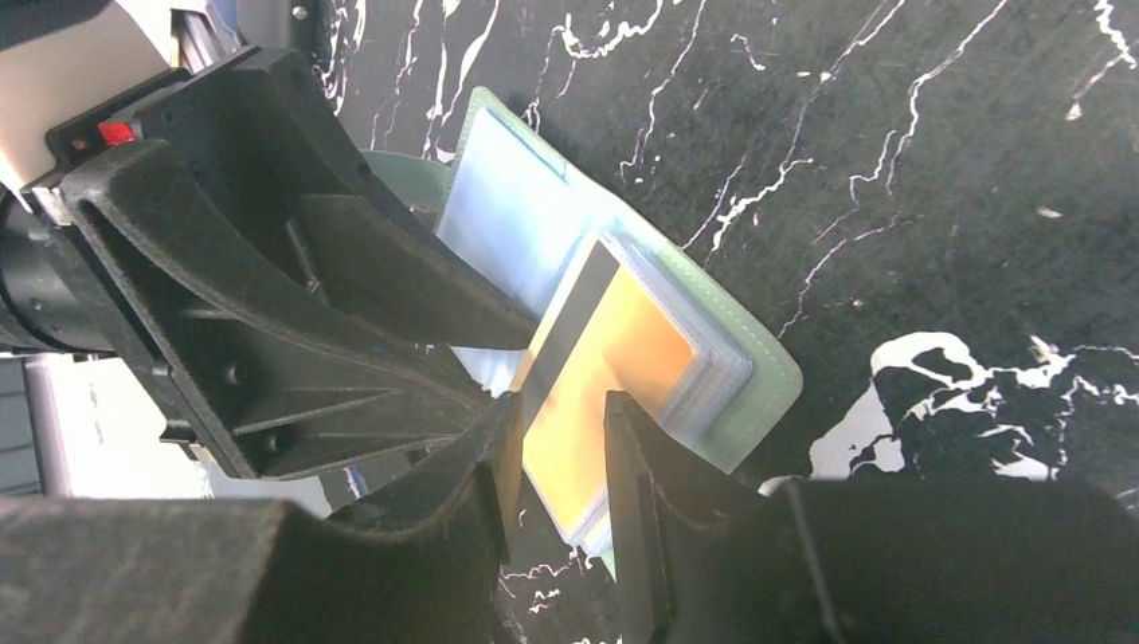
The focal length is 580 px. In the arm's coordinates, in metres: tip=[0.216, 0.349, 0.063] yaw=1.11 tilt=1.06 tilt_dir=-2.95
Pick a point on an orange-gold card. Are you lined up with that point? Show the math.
Orange-gold card: at (610, 345)
Where the gripper would land if lowered vertically: (616, 380)
Gap right in the image: about -0.003 m
Gap up in the image: about 0.010 m
Image right, in the arm's axes = (cos(yaw), sin(yaw)) = (cos(1.11), sin(1.11)) = (0.445, 0.896)
Image up, in the arm's axes = (-sin(yaw), cos(yaw)) = (-0.896, 0.445)
Move = gap right * image right + gap up * image up = -0.003 * (0.445, 0.896) + 0.010 * (-0.896, 0.445) = (-0.010, 0.002) m
Goal = tip + move = (0.216, 0.349) + (-0.010, 0.002) = (0.206, 0.351) m
Length of the move = sqrt((-0.010)^2 + 0.002^2) = 0.010 m
Lined up (within 0.02 m)? 0.010 < 0.02, so yes
